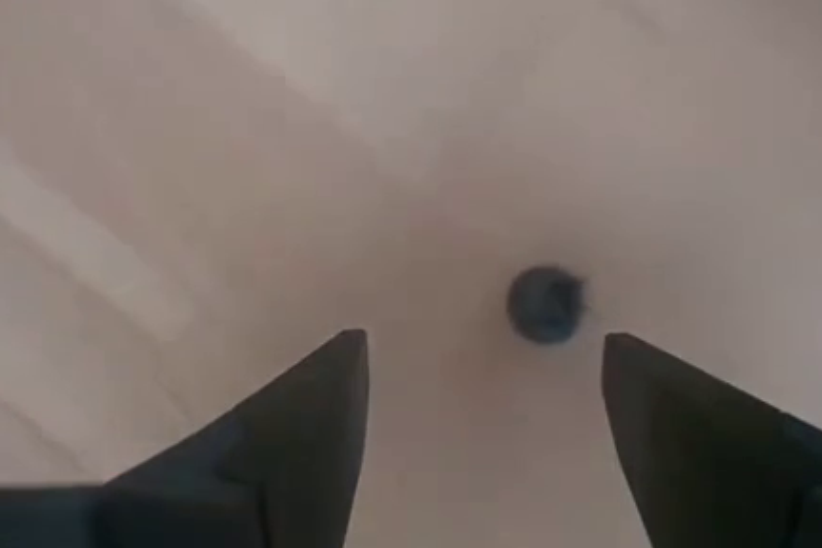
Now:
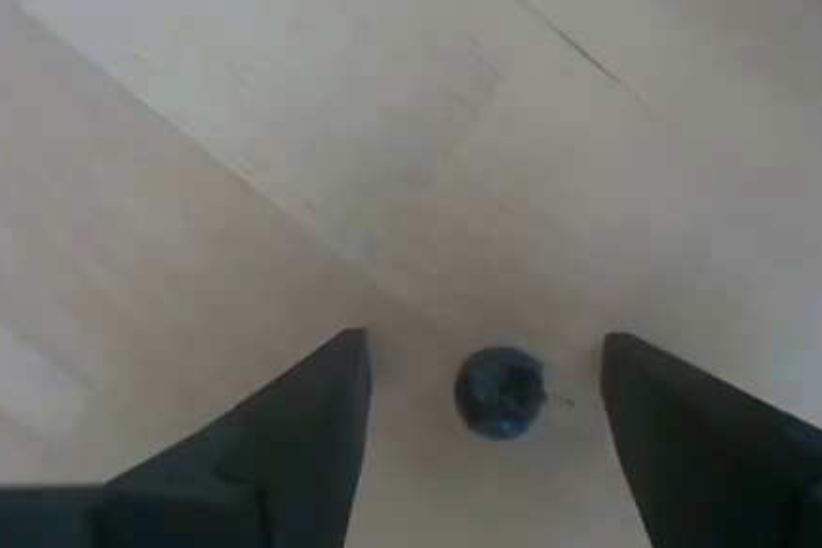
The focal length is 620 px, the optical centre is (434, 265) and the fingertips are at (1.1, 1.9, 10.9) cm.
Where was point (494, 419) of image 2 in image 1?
[541, 325]
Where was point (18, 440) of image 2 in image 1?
[139, 341]
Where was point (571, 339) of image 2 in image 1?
[606, 262]
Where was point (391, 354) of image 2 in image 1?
[457, 271]
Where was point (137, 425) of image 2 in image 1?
[238, 338]
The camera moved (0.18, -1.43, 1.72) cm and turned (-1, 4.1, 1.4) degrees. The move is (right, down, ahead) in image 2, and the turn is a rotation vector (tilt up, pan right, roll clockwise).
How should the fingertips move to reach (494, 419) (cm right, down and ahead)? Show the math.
Same point in image 1: (541, 325)
Lens distortion: small
Without the rotation = (541, 325) rotated by (1, -4.1, -1.4) degrees = (497, 311)
Disparity in y = 311 − 419 = -108 px
Pixels from centre = 311 − 265 = 46 px
Depth = (focal length × move down − pixels from centre × move ahead) ÷ disparity = (620 × (-1.43) − 46 × 1.72) ÷ (-108) = (-886.6 − 79.12) ÷ (-108) = -965.72 ÷ (-108) = 8.9 cm
Right of the camera = (x − centre x) × depth ÷ focal length = (494 − 434) × 8.9 ÷ 620 = 0.9 cm
Down from the camera = (y − centre y) × depth ÷ focal length = (419 − 265) × 8.9 ÷ 620 = 2.2 cm
Offset = (right, down, depth) − fingertips = (0.9, 2.2, 8.9) − (1.1, 1.9, 10.9) = (-0.2, 0.3, -2.0) cm
If I closed now, would that point be between the fingertips? yes
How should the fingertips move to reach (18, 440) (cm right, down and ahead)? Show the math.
Same point in image 1: (139, 341)
Lens distortion: small
Without the rotation = (139, 341) rotated by (1, -4.1, -1.4) degrees = (85, 341)
Disparity in y = 341 − 440 = -99 px
Pixels from centre = 341 − 265 = 76 px
Depth = (focal length × move down − pixels from centre × move ahead) ÷ disparity = (620 × (-1.43) − 76 × 1.72) ÷ (-99) = (-886.6 − 130.72) ÷ (-99) = -1017.32 ÷ (-99) = 10.3 cm
Right of the camera = (x − centre x) × depth ÷ focal length = (18 − 434) × 10.3 ÷ 620 = -6.9 cm
Down from the camera = (y − centre y) × depth ÷ focal length = (440 − 265) × 10.3 ÷ 620 = 2.9 cm
Offset = (right, down, depth) − fingertips = (-6.9, 2.9, 10.3) − (1.1, 1.9, 10.9) = (-8.0, 1.0, -0.6) cm
If I closed now, would that point be between the fingertips? no
